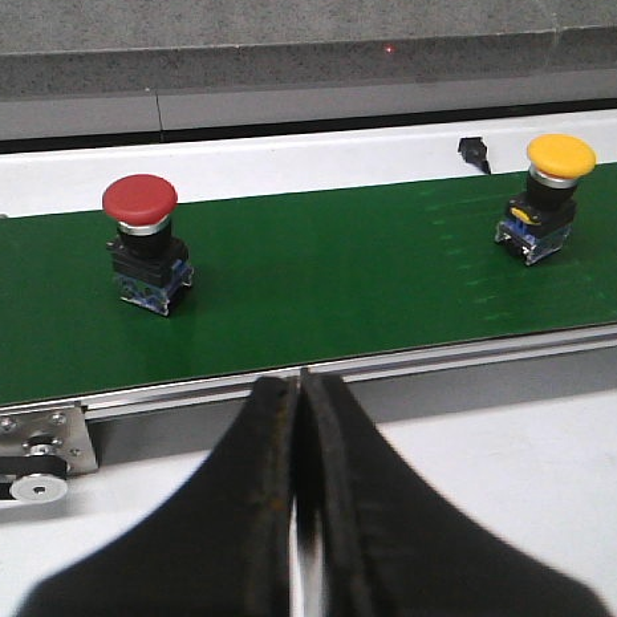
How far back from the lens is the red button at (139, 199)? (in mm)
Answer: Estimated at 329 millimetres.
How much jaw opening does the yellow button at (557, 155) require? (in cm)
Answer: 3.7 centimetres
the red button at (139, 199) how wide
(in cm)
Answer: Just about 3.7 centimetres.
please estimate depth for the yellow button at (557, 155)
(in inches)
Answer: Maybe 14.6 inches.
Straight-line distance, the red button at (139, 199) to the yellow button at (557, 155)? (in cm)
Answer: Approximately 23.3 centimetres.
